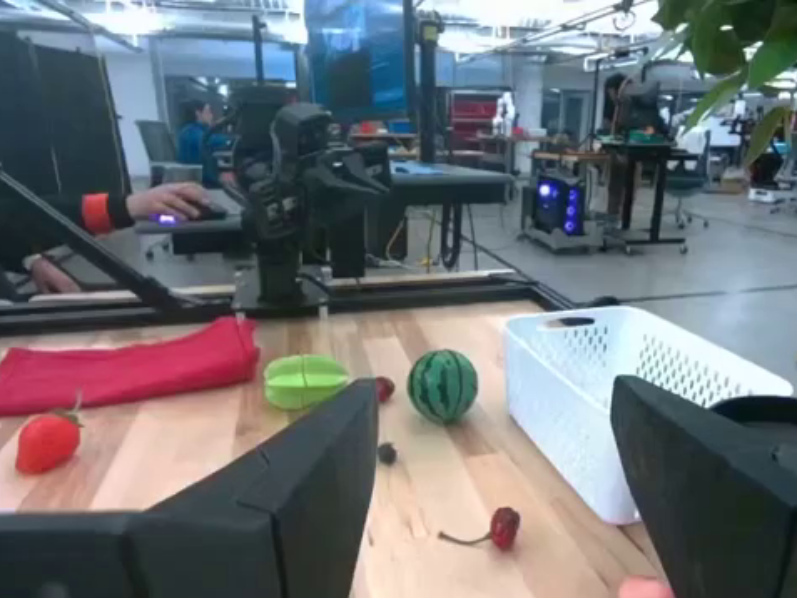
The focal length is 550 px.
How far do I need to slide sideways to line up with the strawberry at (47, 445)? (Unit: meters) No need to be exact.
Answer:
Left 0.31 m
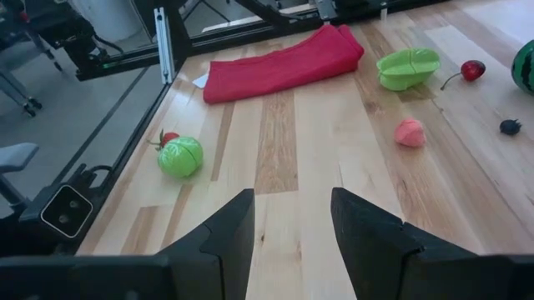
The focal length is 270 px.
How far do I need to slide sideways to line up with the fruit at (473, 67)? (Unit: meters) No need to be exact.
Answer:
Right 0.23 m
